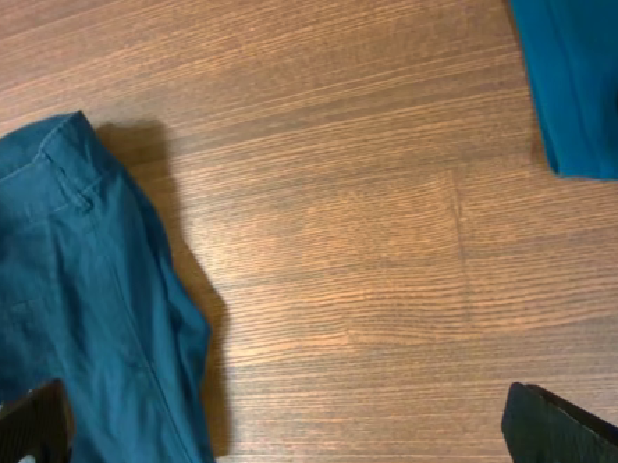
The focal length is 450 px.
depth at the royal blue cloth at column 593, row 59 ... 25.5 centimetres
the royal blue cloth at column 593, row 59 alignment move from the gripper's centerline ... 16.8 centimetres right, then 5.8 centimetres up
